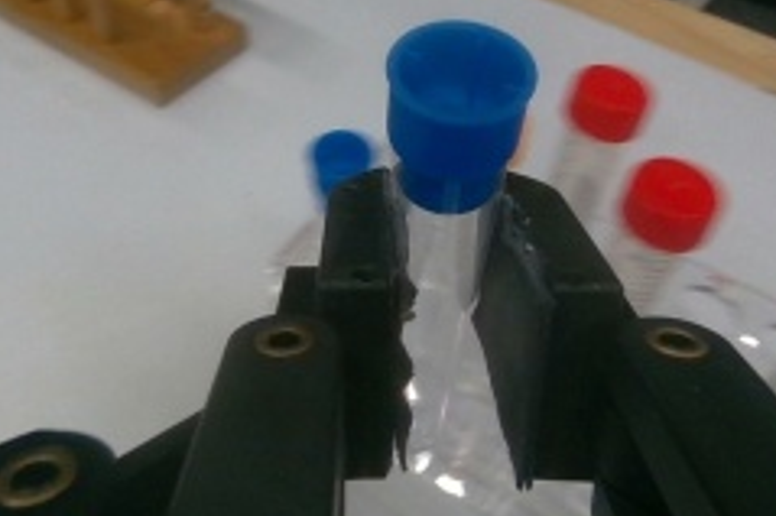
To drag a selection box from the center of the blue cap at pixel (462, 73) to the center of the red cap at pixel (673, 196) in top-origin pixel coordinates, would the y displacement be positive or negative?
Positive

To bring the red cap at pixel (673, 196) horizontally closer to the blue cap at pixel (462, 73), is moving it leftward in the image the wrong way?
No

If you index the photo as a matrix with rows counted from the top, does the blue cap at pixel (462, 73) sit in a later row than the red cap at pixel (673, 196)?
No

After rotating the image a quarter turn to the right, would the red cap at pixel (673, 196) sit below or above the blue cap at pixel (462, 73)?
Below

